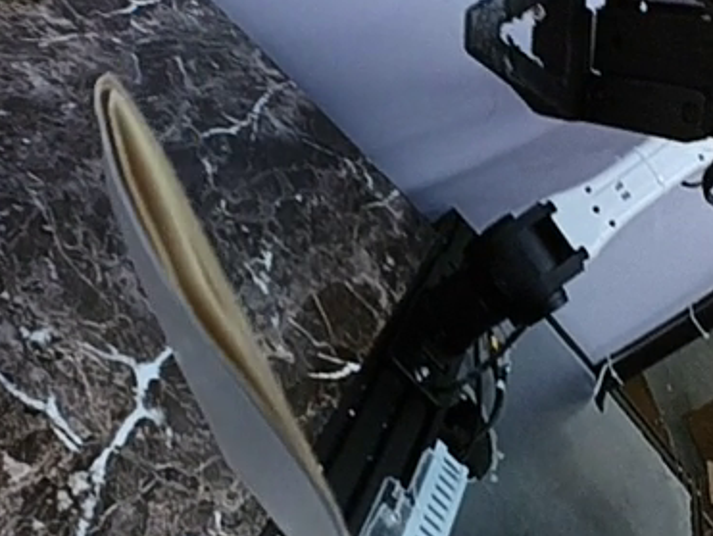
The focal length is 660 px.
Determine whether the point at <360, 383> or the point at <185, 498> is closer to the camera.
point at <185, 498>
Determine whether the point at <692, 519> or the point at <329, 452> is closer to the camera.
point at <329, 452>
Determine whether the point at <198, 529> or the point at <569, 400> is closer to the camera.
point at <198, 529>
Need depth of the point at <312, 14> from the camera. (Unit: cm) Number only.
74.1
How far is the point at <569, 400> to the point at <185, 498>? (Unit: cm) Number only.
50.9
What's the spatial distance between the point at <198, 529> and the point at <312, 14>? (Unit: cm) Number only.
60.2
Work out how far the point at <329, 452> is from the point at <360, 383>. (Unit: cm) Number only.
7.4
